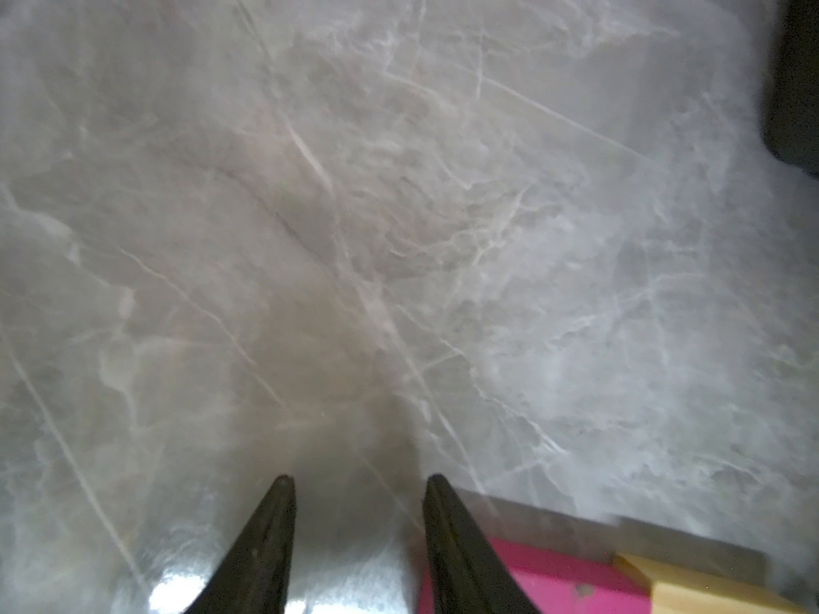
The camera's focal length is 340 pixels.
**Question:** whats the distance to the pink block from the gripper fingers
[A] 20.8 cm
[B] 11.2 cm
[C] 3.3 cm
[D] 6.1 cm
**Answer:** [D]

